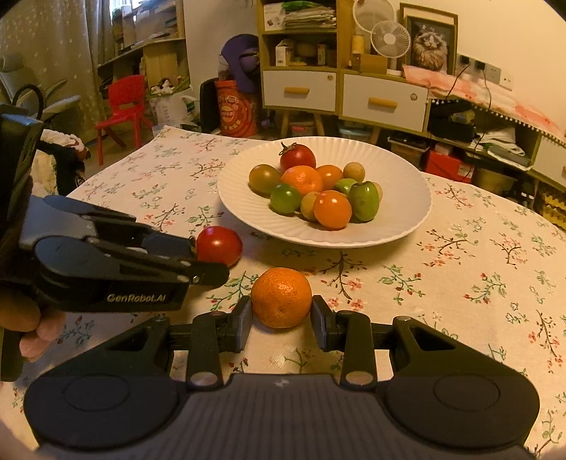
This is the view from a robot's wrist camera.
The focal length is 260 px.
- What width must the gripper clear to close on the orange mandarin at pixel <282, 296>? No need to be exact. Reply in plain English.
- A gripper closing on the orange mandarin at pixel <282, 296> needs an opening of about 32 mm.
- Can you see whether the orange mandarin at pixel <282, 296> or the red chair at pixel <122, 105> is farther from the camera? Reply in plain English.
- Of the pair the orange mandarin at pixel <282, 296> and the red chair at pixel <122, 105>, the one farther out is the red chair.
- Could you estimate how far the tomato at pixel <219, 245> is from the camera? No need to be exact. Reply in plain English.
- From where the picture was taken, the tomato at pixel <219, 245> is about 190 mm away.
